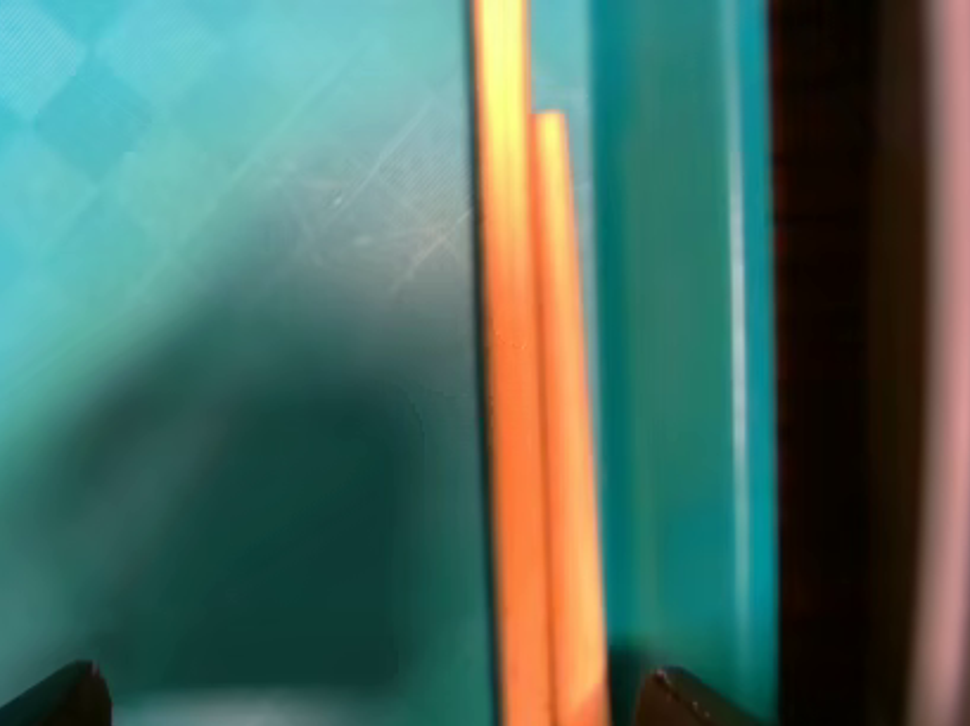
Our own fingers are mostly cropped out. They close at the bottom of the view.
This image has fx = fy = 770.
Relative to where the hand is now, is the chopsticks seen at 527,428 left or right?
right
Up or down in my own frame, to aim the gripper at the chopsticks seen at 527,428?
up
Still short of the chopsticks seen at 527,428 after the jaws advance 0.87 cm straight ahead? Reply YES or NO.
YES
